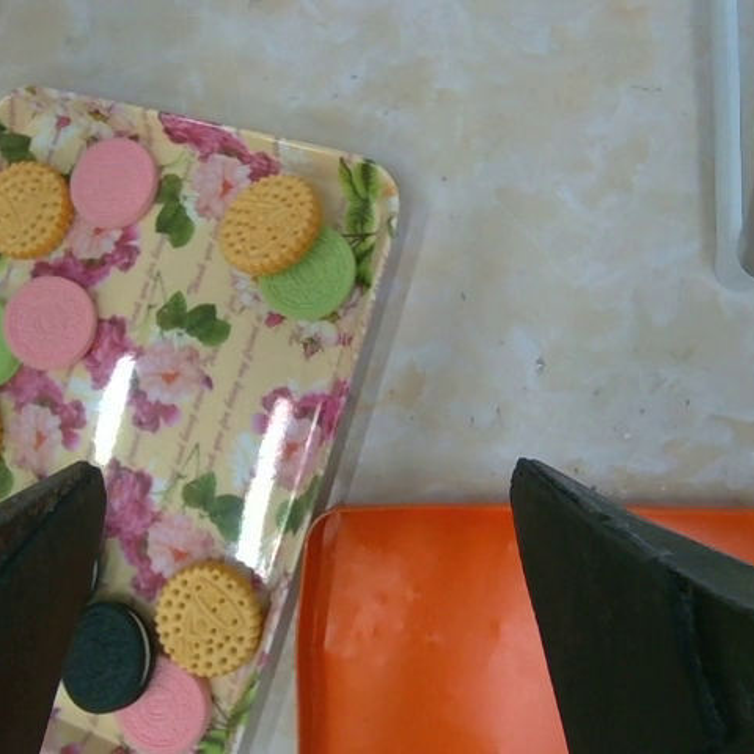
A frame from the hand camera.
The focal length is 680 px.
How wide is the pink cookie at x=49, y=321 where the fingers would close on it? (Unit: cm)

Around 4.5 cm across.

